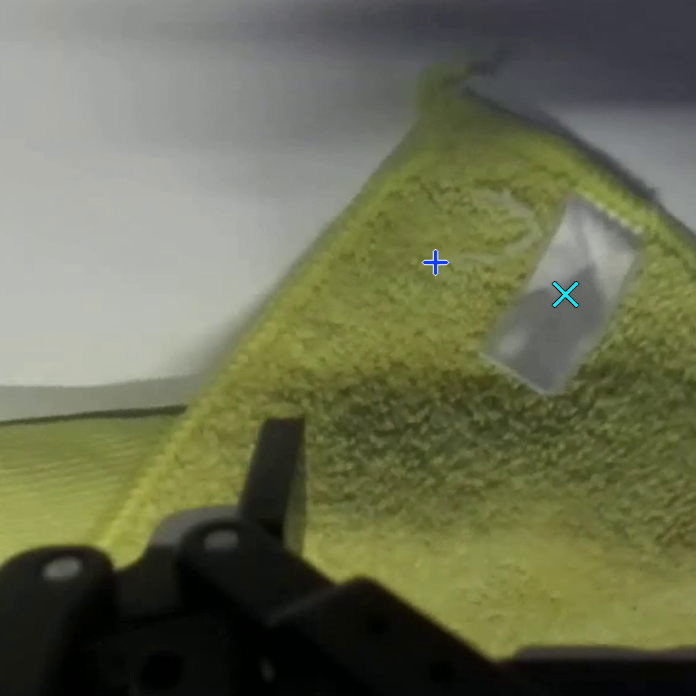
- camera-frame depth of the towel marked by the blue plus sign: 18.2 centimeters.
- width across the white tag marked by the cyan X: 1.9 centimeters.
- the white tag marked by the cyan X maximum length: 3.9 centimeters.
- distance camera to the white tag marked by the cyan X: 18.3 centimeters.
